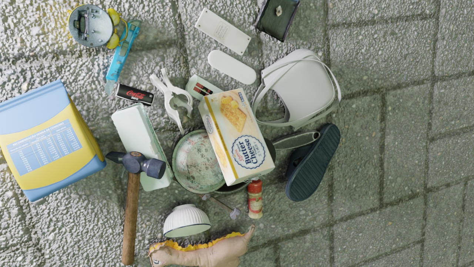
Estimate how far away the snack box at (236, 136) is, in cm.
77.9
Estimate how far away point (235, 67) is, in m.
0.837
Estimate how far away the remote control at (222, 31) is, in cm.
81.6
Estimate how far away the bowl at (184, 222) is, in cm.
85.7
